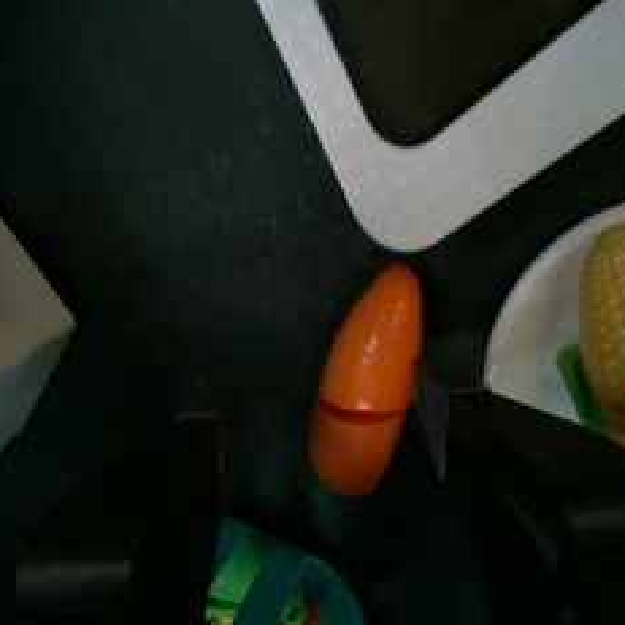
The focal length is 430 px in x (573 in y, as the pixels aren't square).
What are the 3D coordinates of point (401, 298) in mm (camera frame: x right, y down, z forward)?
(30, -3, 144)

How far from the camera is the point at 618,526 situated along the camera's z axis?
0.07 meters

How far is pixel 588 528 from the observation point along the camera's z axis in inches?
2.75

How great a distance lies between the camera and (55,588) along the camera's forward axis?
2.70 inches

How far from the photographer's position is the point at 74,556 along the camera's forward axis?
0.07 metres

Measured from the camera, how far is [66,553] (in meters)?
0.07

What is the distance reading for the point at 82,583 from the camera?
69mm

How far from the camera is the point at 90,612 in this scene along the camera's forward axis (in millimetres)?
69

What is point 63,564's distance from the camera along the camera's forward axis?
0.07 metres

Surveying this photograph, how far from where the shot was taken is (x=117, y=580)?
6.9 centimetres
